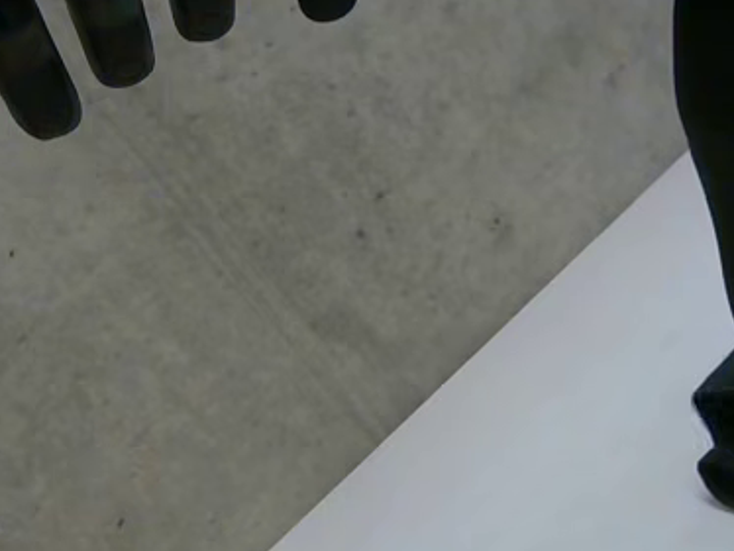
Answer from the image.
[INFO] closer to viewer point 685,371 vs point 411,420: point 685,371
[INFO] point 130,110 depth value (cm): 63.2
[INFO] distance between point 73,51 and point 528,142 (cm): 41.7
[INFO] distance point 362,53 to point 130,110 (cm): 21.2
